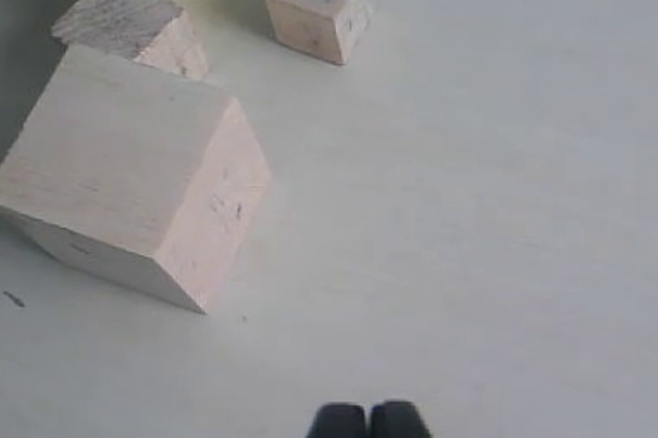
A gripper closing on the large pale wood cube seen at (136, 176) needs an opening of about one hundred eight millimetres.
Checking the smaller bare wood cube seen at (124, 18) against the large pale wood cube seen at (136, 176), the one with less depth is the large pale wood cube.
